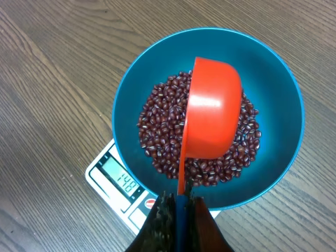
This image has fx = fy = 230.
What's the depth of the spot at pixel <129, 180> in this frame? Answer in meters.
around 0.279 m
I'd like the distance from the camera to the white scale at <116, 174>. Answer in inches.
around 11.2 in
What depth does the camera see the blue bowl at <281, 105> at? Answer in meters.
around 0.211 m
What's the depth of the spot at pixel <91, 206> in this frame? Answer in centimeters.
around 29.5 cm
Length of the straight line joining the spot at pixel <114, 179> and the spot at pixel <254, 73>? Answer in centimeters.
around 20.4 cm
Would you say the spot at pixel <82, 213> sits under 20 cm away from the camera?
no
